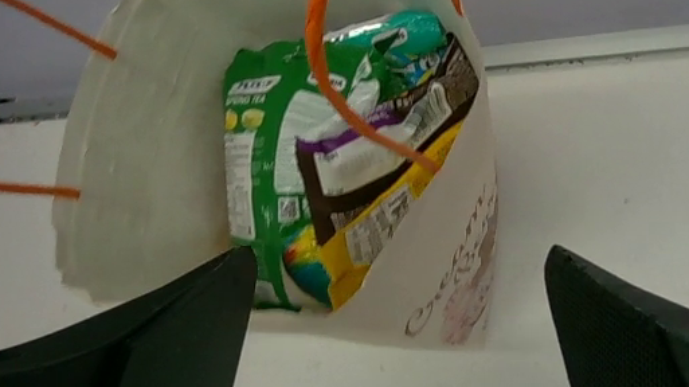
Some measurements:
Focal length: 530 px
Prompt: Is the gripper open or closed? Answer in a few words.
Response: It is open.

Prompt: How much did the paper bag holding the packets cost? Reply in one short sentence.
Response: The photo can't tell me what the bag cost.

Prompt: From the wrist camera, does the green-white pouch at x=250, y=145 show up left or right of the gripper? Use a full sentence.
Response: To reach the green-white pouch at x=250, y=145, the hand has to go left.

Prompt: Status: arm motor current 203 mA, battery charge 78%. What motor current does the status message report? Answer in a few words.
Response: 203 mA

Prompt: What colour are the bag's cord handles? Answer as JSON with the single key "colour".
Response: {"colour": "orange"}

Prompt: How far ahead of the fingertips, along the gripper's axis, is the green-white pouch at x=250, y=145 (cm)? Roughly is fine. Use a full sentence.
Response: Measured along the approach axis, the fingertips are short of the green-white pouch at x=250, y=145 by 12 cm.

